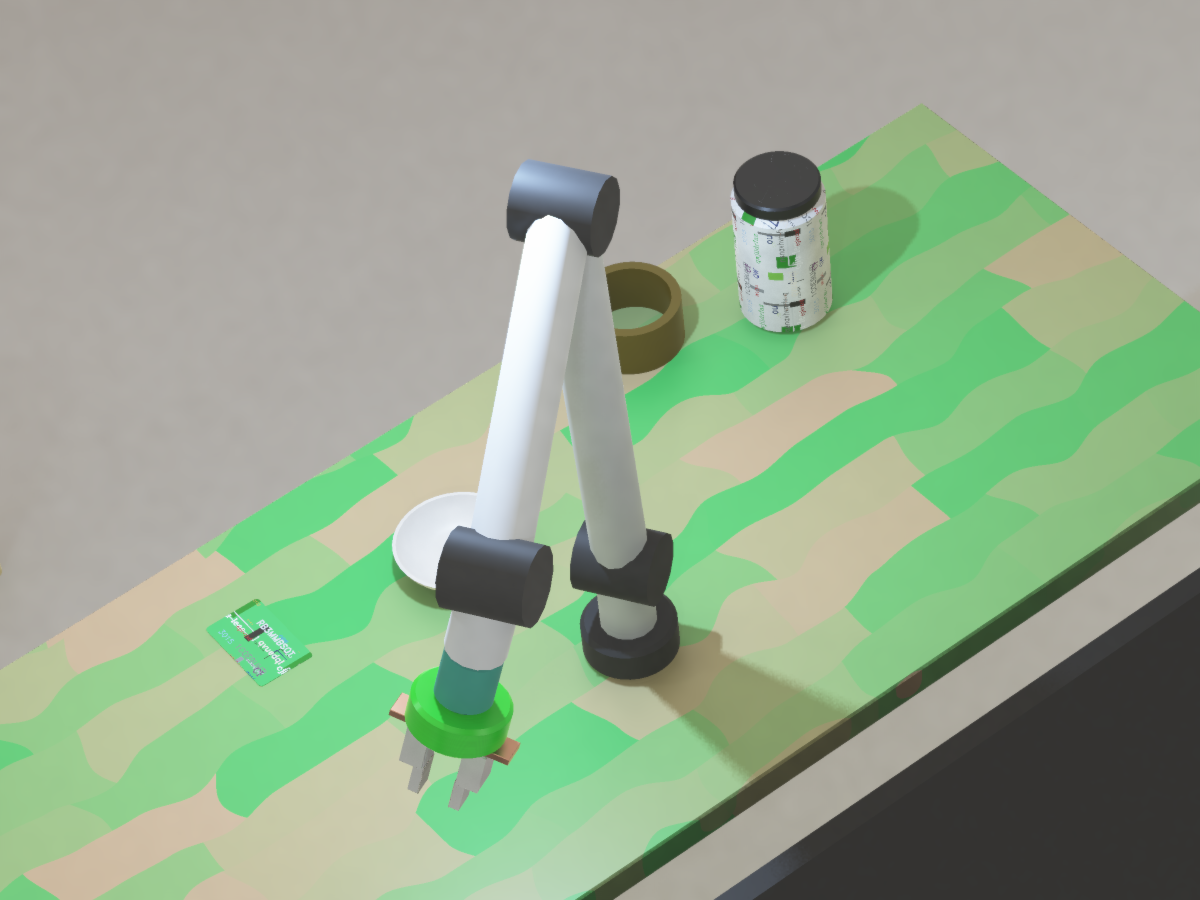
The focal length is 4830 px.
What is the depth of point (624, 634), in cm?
400.5
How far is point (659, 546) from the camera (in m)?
3.948
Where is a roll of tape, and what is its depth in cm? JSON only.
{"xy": [653, 295], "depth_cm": 430.9}
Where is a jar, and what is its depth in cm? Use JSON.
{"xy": [781, 241], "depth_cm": 420.1}
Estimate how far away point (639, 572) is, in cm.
393.8
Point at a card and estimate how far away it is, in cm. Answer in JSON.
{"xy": [259, 642], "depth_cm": 408.6}
